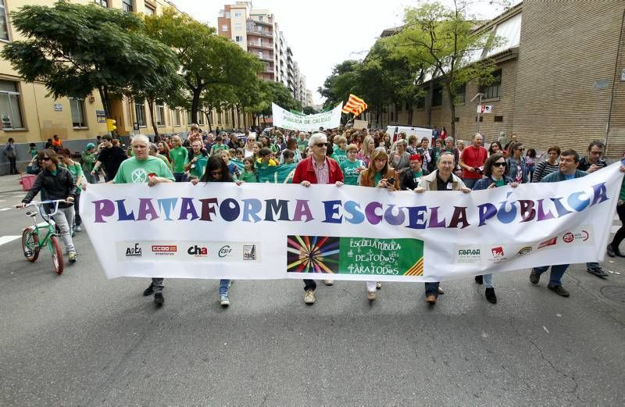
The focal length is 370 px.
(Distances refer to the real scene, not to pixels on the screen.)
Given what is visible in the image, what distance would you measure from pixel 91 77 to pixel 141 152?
1384cm

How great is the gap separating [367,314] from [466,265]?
1.21m

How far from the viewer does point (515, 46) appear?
2231 cm

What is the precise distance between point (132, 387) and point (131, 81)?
54.7 ft

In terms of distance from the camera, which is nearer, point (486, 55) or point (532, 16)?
point (532, 16)

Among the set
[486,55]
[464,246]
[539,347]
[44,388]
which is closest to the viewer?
[44,388]

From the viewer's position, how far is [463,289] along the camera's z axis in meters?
4.72

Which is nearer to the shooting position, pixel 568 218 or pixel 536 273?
pixel 568 218

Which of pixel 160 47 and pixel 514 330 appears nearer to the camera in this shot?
pixel 514 330

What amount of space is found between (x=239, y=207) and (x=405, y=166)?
4287mm

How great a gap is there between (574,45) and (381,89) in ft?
77.8

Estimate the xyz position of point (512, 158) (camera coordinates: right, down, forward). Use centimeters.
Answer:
(389, -88, 727)

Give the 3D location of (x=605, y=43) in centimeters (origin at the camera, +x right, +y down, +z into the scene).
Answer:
(1201, -658, 1530)

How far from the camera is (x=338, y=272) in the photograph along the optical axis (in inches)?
163

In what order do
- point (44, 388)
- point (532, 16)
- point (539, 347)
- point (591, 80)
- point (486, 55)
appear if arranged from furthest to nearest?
point (486, 55)
point (532, 16)
point (591, 80)
point (539, 347)
point (44, 388)

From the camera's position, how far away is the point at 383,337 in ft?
11.9

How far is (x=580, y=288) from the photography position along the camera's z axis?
473cm

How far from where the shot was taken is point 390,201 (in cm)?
408

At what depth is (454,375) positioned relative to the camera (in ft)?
10.0

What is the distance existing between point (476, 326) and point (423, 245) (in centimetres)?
96

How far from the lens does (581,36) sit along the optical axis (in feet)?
54.1

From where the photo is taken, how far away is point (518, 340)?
3555 mm

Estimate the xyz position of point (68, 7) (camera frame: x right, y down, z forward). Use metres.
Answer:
(-9.78, -7.86, 14.94)
